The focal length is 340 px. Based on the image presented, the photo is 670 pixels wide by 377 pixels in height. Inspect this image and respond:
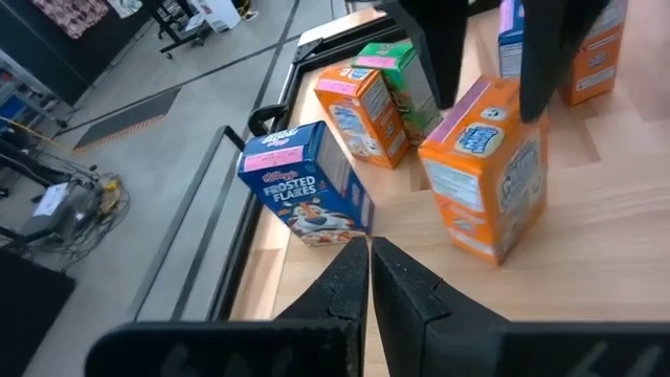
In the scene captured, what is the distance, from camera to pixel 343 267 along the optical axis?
0.264 feet

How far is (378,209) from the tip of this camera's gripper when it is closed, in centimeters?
23.4

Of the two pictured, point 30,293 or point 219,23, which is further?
point 219,23

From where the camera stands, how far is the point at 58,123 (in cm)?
434.6

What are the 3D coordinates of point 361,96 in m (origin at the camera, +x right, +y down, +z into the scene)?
(0.024, -0.097, 0.348)

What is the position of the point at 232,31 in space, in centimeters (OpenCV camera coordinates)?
(-115.8, -175.9, 371.4)

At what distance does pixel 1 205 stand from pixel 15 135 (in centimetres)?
73.0

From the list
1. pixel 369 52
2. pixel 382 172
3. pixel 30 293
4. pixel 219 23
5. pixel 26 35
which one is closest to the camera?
pixel 369 52

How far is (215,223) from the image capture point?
1.921m

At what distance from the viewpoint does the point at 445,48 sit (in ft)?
0.682

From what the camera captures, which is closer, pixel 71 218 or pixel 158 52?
pixel 71 218

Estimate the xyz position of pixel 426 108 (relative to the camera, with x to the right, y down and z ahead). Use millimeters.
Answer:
(102, -96, 389)

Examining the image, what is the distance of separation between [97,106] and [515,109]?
5227mm

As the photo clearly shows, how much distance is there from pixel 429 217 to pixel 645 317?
0.158m

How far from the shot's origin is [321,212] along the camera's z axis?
0.963 feet

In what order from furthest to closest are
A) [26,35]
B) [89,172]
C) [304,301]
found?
[26,35]
[89,172]
[304,301]

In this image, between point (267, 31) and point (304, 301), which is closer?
point (304, 301)

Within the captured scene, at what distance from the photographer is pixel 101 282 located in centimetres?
205.1

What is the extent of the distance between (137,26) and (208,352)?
6593 mm

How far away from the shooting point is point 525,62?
157mm

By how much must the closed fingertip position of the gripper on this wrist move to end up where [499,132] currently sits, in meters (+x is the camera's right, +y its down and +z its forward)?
(0.077, -0.051, 0.072)

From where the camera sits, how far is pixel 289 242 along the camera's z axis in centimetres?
36.7

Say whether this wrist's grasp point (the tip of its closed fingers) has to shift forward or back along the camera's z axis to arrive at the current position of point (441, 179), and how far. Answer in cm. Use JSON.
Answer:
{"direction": "forward", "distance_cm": 10.0}

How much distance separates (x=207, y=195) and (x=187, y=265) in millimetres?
485

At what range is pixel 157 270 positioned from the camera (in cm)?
181.1

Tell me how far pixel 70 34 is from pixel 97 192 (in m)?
3.187

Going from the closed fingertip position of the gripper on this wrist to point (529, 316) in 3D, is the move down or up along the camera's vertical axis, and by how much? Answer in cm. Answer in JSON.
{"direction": "down", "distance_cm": 6.8}
